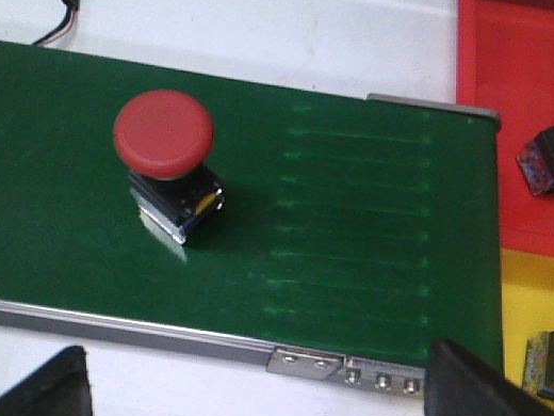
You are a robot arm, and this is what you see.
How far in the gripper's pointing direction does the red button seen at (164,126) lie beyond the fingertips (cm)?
About 10.9 centimeters
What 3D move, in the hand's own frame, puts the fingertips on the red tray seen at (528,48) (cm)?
Right 20.6 centimeters, up 6.5 centimeters, forward 34.1 centimeters
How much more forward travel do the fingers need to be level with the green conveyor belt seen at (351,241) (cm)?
About 15.6 centimeters
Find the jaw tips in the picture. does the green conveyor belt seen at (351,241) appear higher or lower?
Higher
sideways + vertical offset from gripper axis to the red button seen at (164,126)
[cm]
Left 4.0 centimeters, up 4.0 centimeters
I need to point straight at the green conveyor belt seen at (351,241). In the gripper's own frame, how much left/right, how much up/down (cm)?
Right 4.5 centimeters, down 2.5 centimeters
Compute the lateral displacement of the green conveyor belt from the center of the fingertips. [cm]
Right 4.5 centimeters
